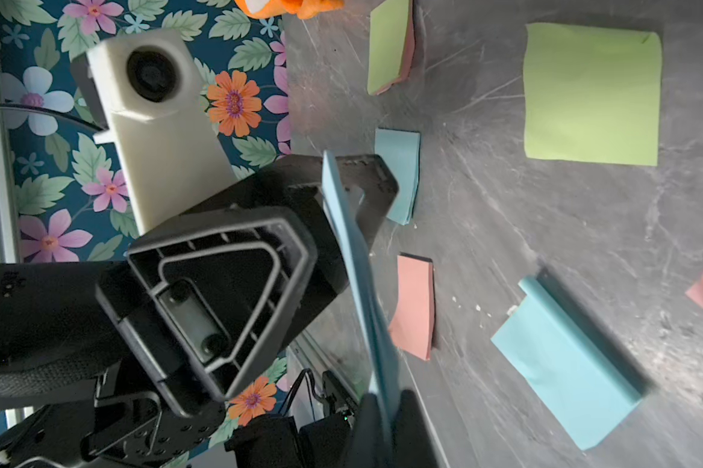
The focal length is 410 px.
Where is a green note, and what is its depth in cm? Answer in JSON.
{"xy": [393, 35], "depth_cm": 35.8}
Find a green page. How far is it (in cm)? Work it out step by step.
Position in the image: (590, 68)
Edges: (524, 90), (660, 98)
Apparent span = √((660 - 524)² + (98 - 90)²) = 136 px
Physical span ≈ 7.1 cm
Depth = focal length · physical span / apparent span = 410 · 7.1 / 136 = 21.4 cm
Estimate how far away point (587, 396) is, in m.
0.219
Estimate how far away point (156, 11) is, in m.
0.636
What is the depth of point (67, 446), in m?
0.237
